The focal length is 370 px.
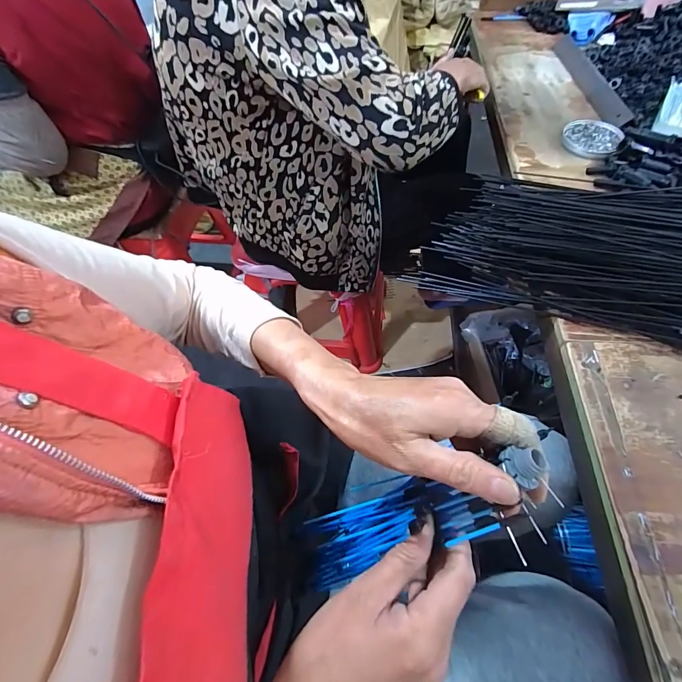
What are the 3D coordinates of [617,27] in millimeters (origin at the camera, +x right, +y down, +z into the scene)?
(579, -655, 679)

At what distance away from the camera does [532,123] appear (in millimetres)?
577

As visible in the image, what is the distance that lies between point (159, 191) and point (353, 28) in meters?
0.591

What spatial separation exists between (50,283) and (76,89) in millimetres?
634

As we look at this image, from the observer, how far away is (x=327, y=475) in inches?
17.78

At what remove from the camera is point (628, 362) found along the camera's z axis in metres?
0.365

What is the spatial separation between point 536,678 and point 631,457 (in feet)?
0.648

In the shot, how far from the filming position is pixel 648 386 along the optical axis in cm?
35.1

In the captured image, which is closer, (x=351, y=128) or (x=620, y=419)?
(x=620, y=419)

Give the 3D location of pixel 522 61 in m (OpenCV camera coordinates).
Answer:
(0.363, -0.556, 0.668)

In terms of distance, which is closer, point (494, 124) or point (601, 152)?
point (601, 152)

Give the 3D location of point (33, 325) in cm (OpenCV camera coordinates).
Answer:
(-14.6, -0.9, 19.3)

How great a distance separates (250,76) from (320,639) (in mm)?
604

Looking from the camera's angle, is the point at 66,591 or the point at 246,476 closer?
the point at 66,591

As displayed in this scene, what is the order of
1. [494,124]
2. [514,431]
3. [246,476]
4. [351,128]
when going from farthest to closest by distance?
1. [494,124]
2. [351,128]
3. [246,476]
4. [514,431]

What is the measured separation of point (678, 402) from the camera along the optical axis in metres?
0.340

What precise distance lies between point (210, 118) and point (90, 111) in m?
0.244

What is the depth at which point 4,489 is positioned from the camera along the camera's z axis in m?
0.150

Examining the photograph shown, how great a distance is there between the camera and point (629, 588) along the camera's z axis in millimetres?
286

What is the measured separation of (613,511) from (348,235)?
1.870 feet

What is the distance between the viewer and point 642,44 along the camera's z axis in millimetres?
609

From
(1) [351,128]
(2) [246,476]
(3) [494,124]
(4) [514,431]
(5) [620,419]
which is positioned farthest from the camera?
(3) [494,124]

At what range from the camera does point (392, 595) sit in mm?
235
